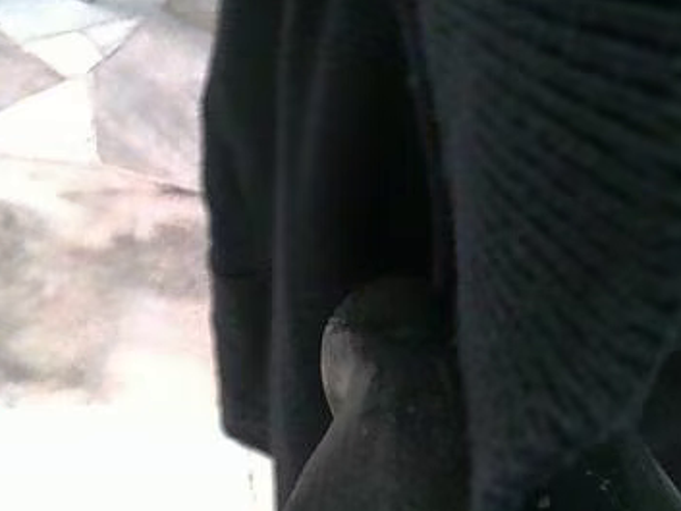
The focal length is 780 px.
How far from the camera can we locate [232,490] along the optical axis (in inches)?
29.57

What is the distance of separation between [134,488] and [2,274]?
30.6 centimetres

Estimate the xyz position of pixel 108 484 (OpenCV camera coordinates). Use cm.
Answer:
(-22.2, 22.2, 75.0)

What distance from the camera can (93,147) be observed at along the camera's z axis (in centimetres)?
101.4

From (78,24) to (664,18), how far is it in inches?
47.77

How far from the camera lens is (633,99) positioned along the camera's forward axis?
6.5 centimetres

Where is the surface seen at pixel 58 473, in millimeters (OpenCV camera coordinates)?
(-271, 212, 756)

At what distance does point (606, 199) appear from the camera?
0.229ft

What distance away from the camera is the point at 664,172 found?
0.216 feet

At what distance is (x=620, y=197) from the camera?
0.226 feet

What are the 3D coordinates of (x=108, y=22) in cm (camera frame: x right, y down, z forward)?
(-33.5, -33.8, 116.8)

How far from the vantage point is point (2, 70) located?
1096 mm

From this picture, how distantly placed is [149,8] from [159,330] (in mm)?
568

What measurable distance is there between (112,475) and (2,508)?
0.332ft

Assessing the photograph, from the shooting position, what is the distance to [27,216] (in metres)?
0.943

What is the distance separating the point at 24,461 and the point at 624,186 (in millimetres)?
797

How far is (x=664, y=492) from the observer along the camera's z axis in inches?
2.62
